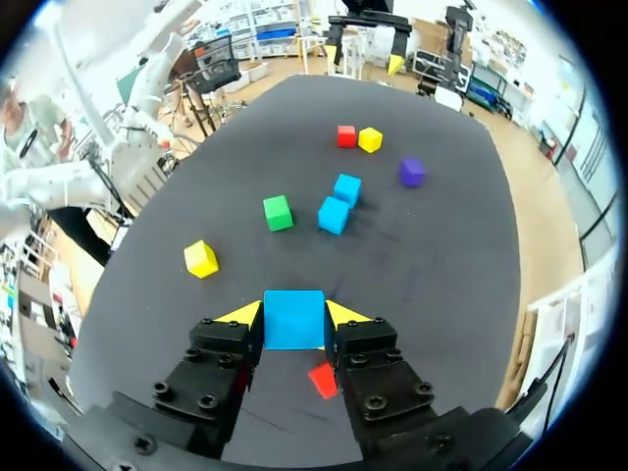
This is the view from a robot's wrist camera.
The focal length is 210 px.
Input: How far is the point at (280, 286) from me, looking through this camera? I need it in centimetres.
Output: 23.1 centimeters
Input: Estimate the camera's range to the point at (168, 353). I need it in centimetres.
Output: 19.2 centimeters
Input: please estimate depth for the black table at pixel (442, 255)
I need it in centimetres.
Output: 22.2 centimeters
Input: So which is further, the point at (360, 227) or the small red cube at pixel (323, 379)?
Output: the point at (360, 227)
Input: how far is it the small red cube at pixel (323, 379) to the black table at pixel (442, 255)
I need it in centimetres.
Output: 20.4 centimeters
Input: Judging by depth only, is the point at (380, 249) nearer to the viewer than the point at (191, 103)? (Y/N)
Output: Y
